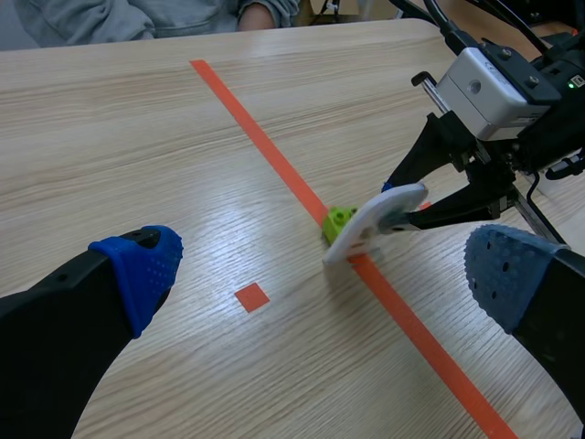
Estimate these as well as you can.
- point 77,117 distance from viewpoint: 354 millimeters
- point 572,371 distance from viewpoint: 81 millimeters
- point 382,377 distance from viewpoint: 258 millimeters
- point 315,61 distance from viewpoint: 524 millimeters
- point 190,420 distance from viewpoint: 217 millimeters
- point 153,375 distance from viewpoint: 228 millimeters
